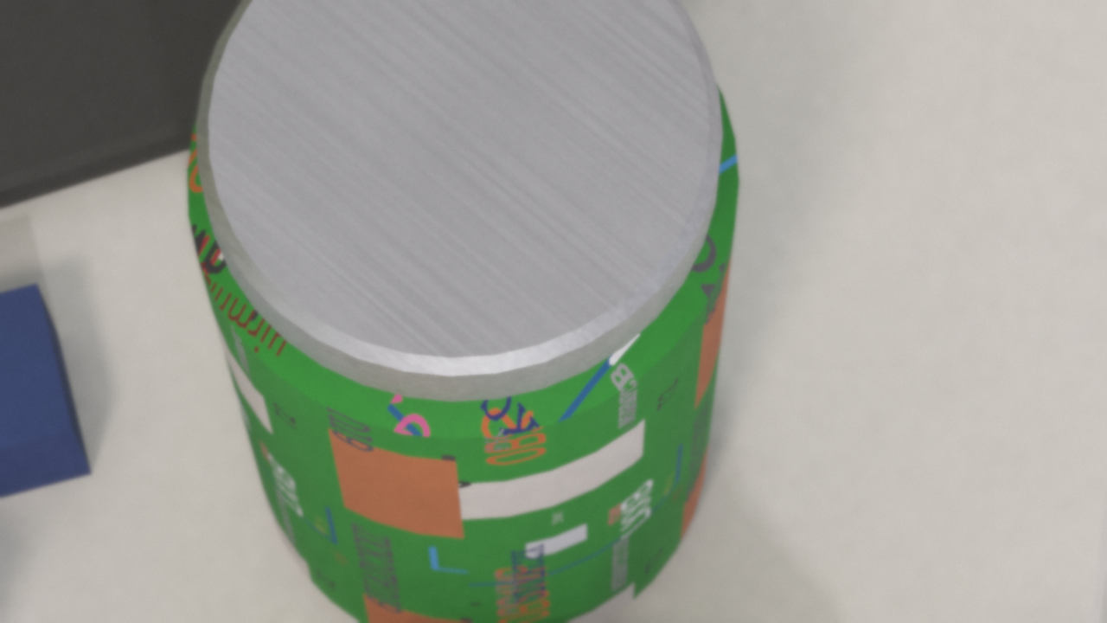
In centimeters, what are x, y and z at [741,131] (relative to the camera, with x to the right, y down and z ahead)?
(3.7, -3.5, 64.1)

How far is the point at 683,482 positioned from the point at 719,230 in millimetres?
86

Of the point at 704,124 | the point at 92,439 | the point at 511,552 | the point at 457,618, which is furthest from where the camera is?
the point at 92,439

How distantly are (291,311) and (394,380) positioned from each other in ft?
0.058

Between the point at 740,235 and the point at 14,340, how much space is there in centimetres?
14.0

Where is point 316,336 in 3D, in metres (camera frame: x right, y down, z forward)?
(-0.034, 0.004, 0.469)

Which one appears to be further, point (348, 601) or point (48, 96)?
point (48, 96)

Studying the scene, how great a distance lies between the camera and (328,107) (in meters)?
0.480

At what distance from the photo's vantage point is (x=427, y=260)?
471mm

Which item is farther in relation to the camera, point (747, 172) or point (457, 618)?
point (747, 172)

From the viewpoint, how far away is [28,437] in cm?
59.2

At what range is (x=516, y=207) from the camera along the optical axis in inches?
18.65

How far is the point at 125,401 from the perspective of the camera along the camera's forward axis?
62.2cm

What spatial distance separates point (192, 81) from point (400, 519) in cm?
14.0

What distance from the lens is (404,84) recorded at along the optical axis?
48.1cm

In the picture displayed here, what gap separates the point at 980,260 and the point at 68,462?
0.582 feet

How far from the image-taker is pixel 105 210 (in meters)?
0.636

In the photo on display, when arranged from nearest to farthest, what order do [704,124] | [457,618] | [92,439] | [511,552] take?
[704,124]
[511,552]
[457,618]
[92,439]

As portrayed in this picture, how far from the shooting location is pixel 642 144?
0.477 meters

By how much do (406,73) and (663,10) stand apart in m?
0.039

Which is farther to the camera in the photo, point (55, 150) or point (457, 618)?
point (55, 150)

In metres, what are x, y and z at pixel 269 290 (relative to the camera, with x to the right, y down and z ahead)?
(-0.041, -0.003, 0.470)

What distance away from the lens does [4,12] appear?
638 mm
